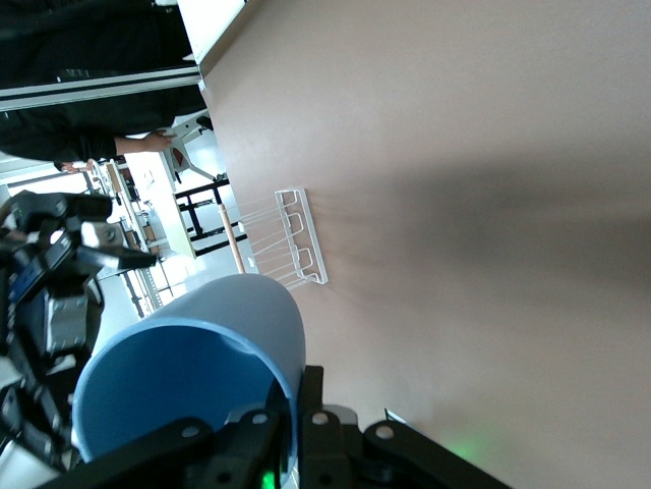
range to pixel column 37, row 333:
31.7cm
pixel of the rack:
column 295, row 239
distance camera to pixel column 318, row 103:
72.3cm
